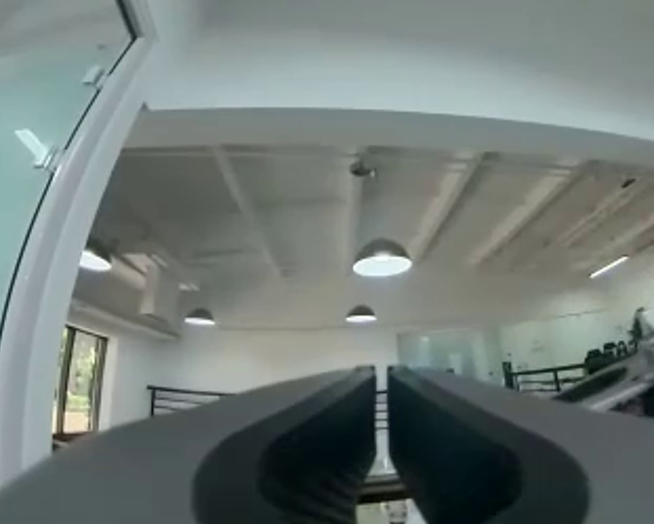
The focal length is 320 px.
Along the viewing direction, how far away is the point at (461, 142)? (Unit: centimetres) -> 112.5 centimetres
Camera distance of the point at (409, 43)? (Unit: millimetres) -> 1210 millimetres
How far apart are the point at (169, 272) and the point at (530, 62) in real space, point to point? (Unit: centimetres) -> 383.8 centimetres
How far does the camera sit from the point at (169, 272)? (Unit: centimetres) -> 355.5 centimetres
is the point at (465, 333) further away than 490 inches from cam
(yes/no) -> no
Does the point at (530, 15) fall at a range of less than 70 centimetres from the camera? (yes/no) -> no
